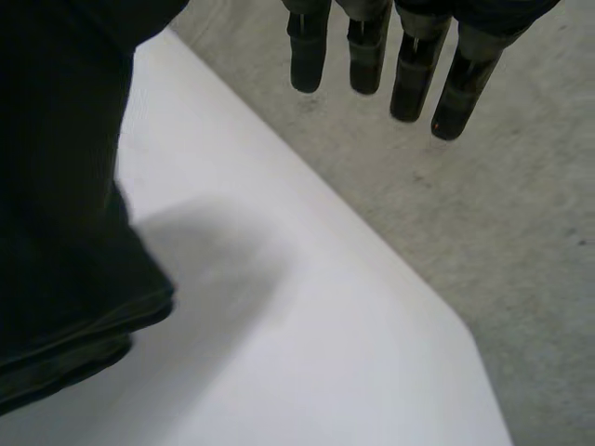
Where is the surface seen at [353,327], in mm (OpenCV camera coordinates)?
(49, 89, 303)

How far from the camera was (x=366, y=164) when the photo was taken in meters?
0.575

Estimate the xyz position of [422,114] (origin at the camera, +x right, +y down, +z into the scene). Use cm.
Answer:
(18.8, -15.5, 53.6)

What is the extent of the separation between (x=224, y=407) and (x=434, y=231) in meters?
0.492

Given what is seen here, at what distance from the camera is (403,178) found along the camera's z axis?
0.567 meters

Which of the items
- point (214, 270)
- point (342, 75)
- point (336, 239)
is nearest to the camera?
point (214, 270)

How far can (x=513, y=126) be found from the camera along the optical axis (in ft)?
1.679

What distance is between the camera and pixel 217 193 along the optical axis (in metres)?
0.301

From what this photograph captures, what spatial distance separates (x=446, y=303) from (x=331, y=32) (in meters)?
0.465

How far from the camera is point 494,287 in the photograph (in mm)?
581

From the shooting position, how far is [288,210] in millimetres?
387

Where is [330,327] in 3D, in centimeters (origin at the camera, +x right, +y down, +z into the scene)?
(2.7, 8.1, 27.7)

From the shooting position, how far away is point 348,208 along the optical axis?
581 mm

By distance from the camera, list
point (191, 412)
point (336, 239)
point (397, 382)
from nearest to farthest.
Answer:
point (191, 412), point (397, 382), point (336, 239)

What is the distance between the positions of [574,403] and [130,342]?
0.742 meters

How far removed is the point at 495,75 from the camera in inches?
19.65

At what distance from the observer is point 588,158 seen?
501 millimetres

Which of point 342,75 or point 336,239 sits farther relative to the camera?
point 342,75

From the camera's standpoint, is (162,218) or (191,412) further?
(162,218)

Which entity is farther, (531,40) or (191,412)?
(531,40)

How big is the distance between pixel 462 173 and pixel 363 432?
43.7 centimetres

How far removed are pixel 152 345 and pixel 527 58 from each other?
1.856 feet

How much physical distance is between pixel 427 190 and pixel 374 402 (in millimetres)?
390
